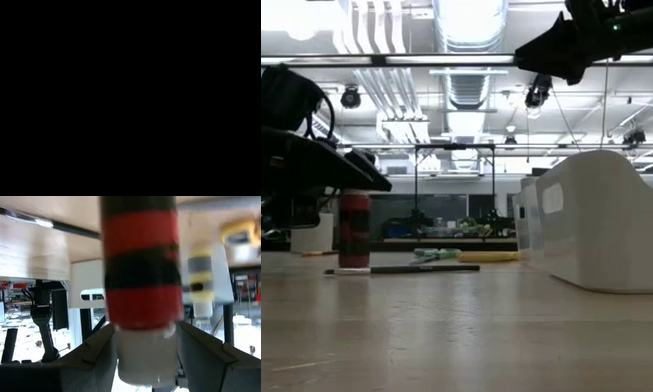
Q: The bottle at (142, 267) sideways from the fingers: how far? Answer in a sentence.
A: Lining my fingers up with the bottle at (142, 267) takes a sideways move of 6 mm to the left.
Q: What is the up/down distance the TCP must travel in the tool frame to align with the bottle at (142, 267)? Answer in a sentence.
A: In the wrist camera image, the vertical offset of the bottle at (142, 267) from the gripper's pointing line is 40 mm up.
